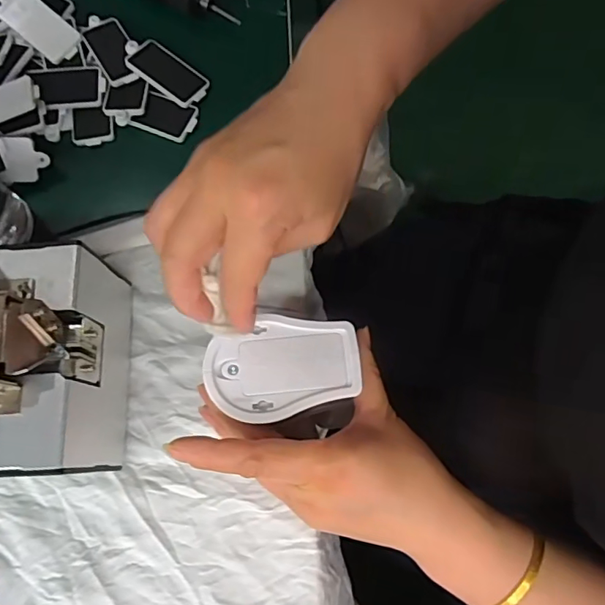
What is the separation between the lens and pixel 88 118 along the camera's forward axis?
0.397m

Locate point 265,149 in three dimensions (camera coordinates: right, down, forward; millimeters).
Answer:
(-16, -68, 226)

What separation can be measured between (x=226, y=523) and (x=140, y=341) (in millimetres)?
134

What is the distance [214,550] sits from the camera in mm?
310

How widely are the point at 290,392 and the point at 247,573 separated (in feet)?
0.386

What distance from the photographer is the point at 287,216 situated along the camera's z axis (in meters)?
0.230

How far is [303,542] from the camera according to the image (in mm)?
306

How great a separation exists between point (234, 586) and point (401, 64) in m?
0.307

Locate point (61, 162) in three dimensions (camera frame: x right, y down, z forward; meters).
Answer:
(-0.187, -0.108, 0.398)

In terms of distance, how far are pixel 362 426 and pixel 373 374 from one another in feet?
0.121

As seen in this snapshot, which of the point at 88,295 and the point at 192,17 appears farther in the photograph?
the point at 192,17

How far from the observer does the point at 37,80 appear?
391 millimetres

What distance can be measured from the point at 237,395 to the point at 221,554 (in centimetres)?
10.7

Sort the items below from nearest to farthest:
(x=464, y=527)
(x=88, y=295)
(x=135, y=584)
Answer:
1. (x=464, y=527)
2. (x=135, y=584)
3. (x=88, y=295)

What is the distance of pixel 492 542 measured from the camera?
10.43 inches

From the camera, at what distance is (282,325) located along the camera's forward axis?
0.977 ft

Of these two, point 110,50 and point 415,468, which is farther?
point 110,50

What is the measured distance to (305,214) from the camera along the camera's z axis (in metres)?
0.238

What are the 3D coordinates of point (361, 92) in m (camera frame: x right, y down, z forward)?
(0.028, -0.099, 0.240)

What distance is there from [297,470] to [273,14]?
360mm

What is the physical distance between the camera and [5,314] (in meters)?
0.258

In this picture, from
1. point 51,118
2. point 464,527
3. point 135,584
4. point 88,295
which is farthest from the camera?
point 51,118

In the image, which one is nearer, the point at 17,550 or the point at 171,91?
the point at 17,550
